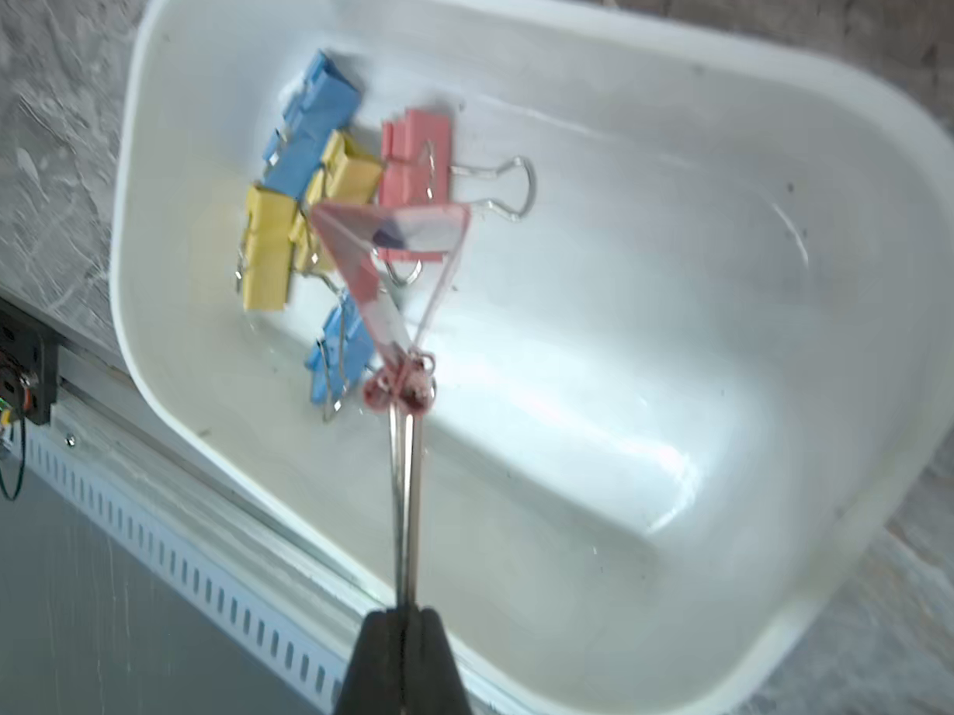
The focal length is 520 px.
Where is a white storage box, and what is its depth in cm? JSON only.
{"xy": [712, 344], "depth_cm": 16.9}
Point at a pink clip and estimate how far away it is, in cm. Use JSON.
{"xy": [417, 137], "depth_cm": 19.6}
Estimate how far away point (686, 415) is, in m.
0.177
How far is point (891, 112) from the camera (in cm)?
9.4
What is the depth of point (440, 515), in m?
0.200
